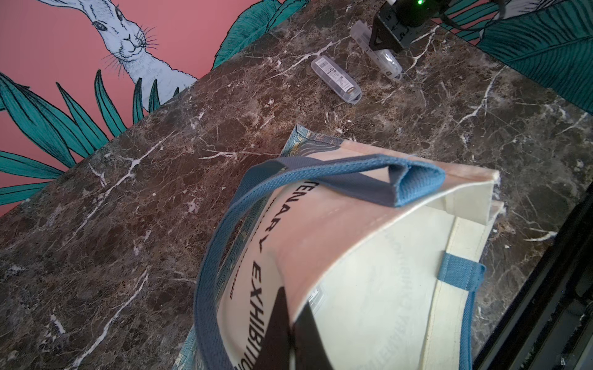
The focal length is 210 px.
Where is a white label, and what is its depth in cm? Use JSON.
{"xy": [336, 76], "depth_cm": 46.1}
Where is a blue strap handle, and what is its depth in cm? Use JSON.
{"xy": [318, 171], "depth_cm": 11.7}
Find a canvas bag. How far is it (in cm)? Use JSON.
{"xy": [388, 289], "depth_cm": 21.7}
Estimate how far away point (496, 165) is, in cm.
39.7
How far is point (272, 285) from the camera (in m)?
0.101
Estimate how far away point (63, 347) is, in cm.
32.6
